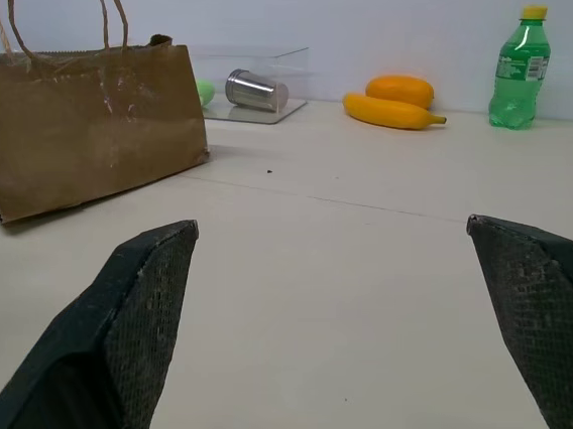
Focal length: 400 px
Looking at the picture, what's the actual width of the banana? -> Somewhere near 3.7 cm.
What is the longest dimension of the green soda bottle? -> 15.9 cm end to end.
What is the distance between the green soda bottle located at (525,54) and the banana located at (390,114), measured point to point? -> Approximately 18.8 cm.
Please work out how wide the green soda bottle is. -> My estimate is 5.9 cm.
